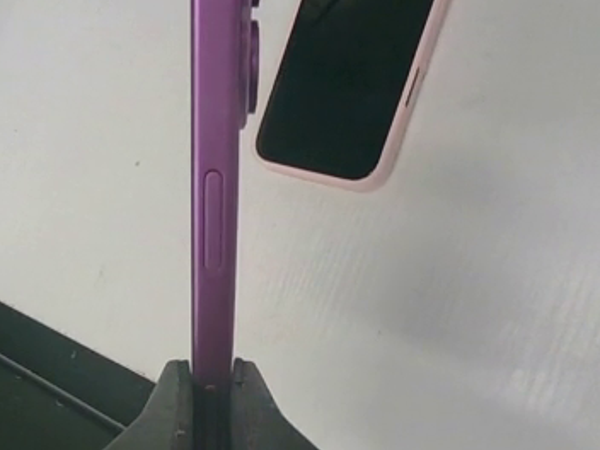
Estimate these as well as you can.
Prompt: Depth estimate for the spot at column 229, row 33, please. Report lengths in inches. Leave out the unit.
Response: 3.9

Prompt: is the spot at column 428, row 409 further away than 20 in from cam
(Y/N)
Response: N.

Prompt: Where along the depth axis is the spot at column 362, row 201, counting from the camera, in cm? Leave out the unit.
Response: 33.4

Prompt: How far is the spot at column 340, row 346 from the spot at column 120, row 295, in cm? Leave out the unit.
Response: 13.9

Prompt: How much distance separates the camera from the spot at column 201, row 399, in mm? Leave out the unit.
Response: 118

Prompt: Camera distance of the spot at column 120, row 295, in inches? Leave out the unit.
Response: 15.0

